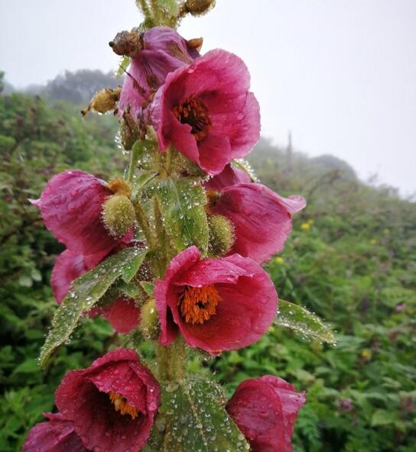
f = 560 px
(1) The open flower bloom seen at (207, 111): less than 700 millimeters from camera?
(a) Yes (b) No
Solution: a
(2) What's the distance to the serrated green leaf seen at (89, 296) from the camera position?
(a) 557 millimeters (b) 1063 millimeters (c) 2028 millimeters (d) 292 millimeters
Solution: d
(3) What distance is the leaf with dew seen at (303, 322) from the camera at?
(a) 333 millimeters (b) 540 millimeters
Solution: a
